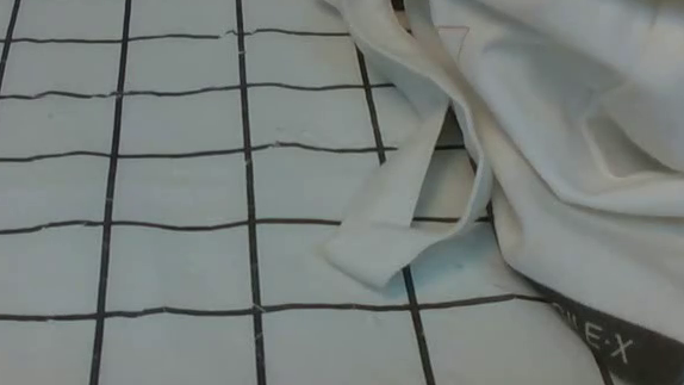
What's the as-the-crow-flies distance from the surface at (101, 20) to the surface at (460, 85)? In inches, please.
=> approx. 6.7 inches
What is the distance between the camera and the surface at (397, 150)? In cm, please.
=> approx. 38.9 centimetres
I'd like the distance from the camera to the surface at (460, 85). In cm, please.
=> approx. 36.0 centimetres
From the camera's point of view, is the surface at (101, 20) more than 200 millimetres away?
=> yes
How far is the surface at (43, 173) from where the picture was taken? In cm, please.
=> approx. 36.9 centimetres
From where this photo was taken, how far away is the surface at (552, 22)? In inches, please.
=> approx. 12.6 inches
